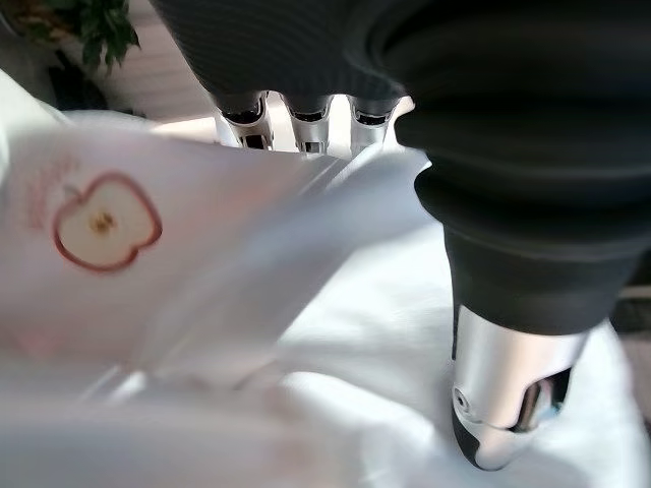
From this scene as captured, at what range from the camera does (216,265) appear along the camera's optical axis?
11.8 centimetres

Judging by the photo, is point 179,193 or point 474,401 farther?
point 179,193

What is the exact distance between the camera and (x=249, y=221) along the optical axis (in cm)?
12.0

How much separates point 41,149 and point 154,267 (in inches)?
3.01

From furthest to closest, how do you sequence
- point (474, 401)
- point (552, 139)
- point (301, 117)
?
point (301, 117) → point (474, 401) → point (552, 139)

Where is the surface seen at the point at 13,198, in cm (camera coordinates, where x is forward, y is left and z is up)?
(13.8, 14.1, 2.8)

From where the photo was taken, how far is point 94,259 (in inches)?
4.37

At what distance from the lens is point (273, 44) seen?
0.061 m

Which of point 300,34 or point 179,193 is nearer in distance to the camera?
point 300,34

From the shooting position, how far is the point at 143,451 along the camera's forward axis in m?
0.090

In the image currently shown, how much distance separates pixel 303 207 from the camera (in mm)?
118

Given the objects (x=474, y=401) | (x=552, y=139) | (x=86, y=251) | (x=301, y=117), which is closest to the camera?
(x=552, y=139)

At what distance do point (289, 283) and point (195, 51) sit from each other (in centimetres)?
7.2

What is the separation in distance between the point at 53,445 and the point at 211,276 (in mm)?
65

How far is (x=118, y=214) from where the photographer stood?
0.127 metres

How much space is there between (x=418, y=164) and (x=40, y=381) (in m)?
0.135

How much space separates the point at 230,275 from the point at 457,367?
82mm

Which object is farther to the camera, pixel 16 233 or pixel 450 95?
pixel 16 233

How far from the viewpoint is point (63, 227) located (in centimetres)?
12.3

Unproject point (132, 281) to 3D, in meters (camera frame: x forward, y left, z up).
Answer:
(0.111, 0.070, -0.007)

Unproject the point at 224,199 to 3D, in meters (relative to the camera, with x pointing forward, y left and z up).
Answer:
(0.121, 0.042, 0.024)

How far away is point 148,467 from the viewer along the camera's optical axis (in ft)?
0.306
